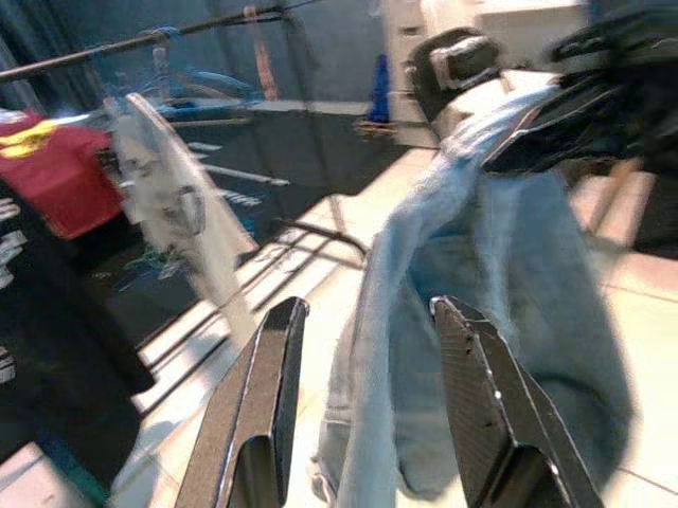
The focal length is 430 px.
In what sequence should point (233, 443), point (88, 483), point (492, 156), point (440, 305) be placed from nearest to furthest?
point (233, 443) → point (440, 305) → point (492, 156) → point (88, 483)

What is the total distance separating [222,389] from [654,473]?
3.676 ft

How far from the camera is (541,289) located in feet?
0.83

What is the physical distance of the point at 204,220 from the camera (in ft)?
2.98

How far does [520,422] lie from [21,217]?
0.95m

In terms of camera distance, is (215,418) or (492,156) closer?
(215,418)

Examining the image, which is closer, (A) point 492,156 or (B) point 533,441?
(B) point 533,441

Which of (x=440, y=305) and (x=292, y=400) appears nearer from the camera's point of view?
(x=292, y=400)

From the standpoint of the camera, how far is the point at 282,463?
70mm

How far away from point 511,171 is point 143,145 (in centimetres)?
83.9

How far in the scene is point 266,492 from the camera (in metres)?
0.07

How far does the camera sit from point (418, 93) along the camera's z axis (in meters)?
1.12

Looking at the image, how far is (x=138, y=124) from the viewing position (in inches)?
33.22

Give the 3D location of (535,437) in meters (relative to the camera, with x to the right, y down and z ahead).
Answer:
(0.031, 0.030, 0.067)

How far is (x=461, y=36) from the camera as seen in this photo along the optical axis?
1.22m

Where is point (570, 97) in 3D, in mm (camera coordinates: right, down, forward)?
(118, -80, 221)

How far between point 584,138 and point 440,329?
170 millimetres

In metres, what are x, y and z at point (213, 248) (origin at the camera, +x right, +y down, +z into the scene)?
(-0.284, -0.006, 0.940)

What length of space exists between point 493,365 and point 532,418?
12mm

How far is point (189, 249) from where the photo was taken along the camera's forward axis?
3.221ft

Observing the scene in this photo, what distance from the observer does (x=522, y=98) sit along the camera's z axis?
0.723ft

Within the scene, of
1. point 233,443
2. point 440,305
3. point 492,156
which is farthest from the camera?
point 492,156

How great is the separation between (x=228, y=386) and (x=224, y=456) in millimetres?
14
